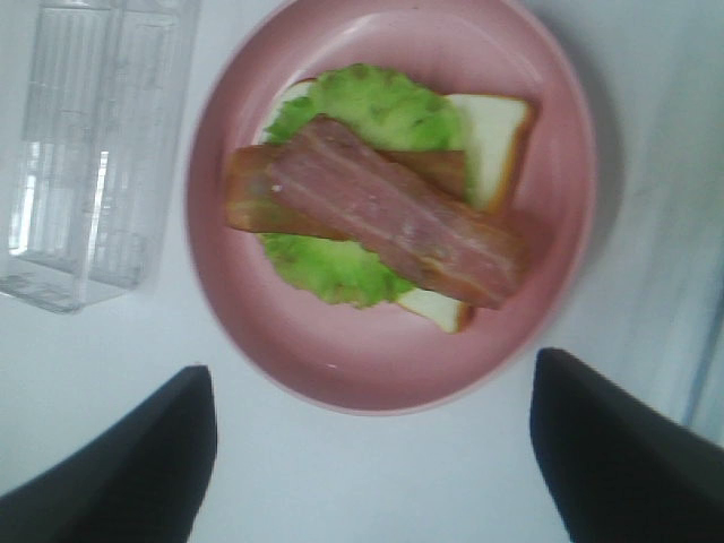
you're the gripper. is the plate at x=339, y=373 less than 100 millimetres from your fingertips? (yes/no) No.
Going 100 millimetres along the direction the fingers point: short of the sandwich still? (yes/no) Yes.
